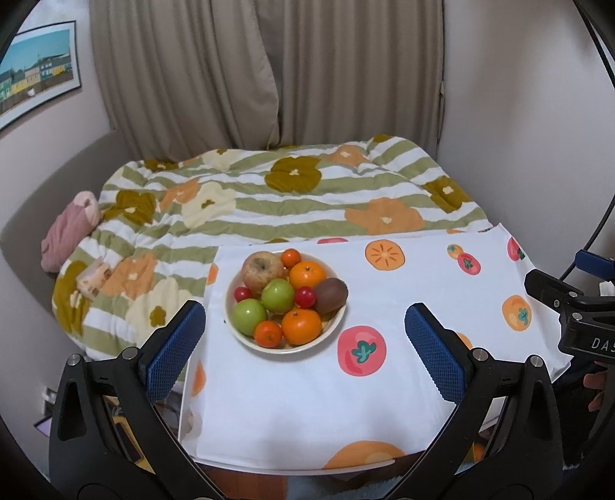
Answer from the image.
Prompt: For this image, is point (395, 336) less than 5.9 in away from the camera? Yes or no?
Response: no

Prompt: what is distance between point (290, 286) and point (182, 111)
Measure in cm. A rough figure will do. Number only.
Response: 134

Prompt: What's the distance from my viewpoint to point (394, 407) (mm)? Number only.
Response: 245

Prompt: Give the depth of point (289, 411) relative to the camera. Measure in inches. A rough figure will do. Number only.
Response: 10

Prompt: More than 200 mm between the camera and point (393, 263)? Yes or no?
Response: yes

